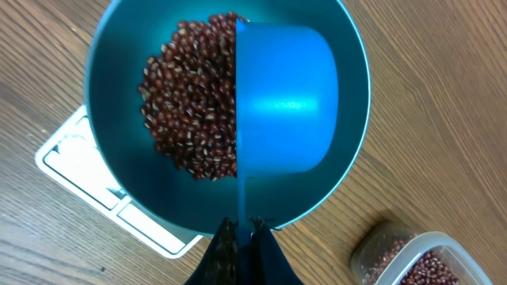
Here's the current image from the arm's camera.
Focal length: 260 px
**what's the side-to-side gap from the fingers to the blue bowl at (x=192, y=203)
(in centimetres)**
left 4

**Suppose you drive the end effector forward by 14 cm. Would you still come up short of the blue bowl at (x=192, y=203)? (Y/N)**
N

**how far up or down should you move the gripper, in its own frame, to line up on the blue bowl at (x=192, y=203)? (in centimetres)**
down 4

